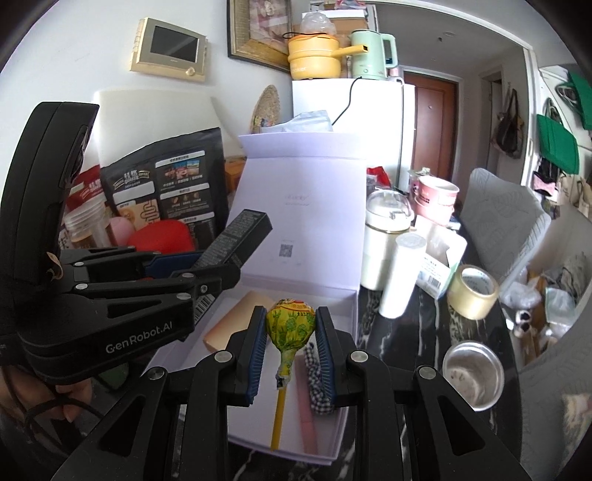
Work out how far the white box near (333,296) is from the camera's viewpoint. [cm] About 32.0 centimeters.
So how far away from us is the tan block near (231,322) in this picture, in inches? About 10.6 inches.
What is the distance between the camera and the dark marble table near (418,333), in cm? About 29.7 centimeters.
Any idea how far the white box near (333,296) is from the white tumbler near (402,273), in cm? About 10.3 centimeters.
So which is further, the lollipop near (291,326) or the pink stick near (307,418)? The pink stick.
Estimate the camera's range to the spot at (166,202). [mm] About 329 millimeters.
